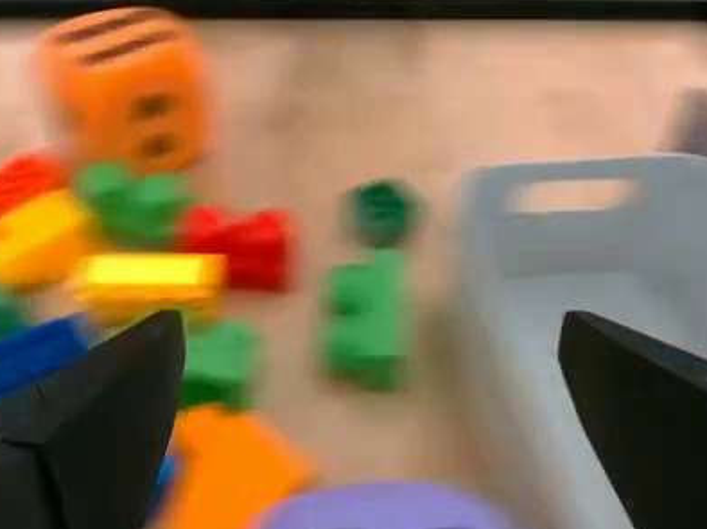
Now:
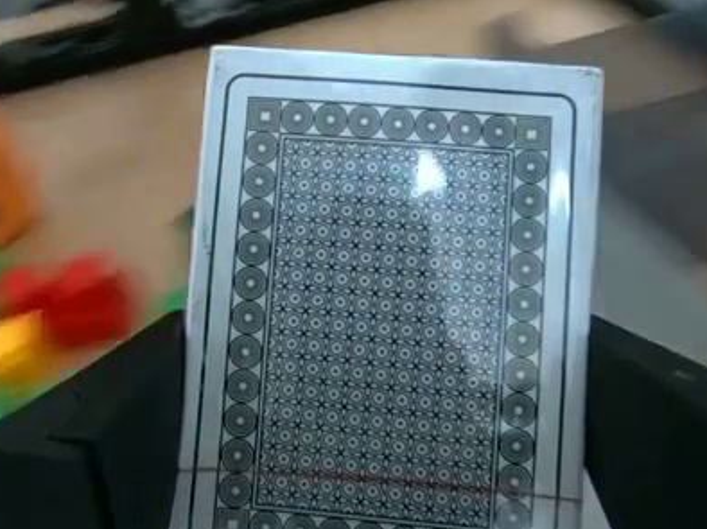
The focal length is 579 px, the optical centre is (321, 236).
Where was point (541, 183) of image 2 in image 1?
out of view
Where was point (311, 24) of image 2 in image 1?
[477, 24]
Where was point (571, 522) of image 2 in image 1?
out of view
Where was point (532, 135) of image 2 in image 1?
out of view
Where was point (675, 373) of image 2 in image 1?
on the gripper
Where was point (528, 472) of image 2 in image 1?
out of view
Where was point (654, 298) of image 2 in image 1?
out of view
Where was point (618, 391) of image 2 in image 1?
on the gripper
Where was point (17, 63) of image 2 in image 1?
out of view
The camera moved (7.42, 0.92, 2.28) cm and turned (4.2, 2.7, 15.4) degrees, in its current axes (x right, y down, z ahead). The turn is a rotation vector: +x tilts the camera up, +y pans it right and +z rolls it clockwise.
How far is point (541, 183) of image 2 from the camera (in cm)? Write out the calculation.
Match in image 1: out of view, so can't triangulate
Depth by eye ~ 9.1 cm
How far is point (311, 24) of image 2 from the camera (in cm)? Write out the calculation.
Match in image 1: (477, 24)
Lens distortion: small
Corrected for the turn = (477, 24) rotated by (-4.2, -2.7, -15.4) degrees = (391, 43)
Parallax in x = 391 - 311 = 80 px
Pixels from centre = 391 - 321 = 70 px
Depth = (focal length * move right - pixels from centre * move ahead) / parallax = (579 * 7.42 - 70 * 2.28) / 80 = (4296.18 - 159.6) / 80 = 4136.58 / 80 = 51.7 cm
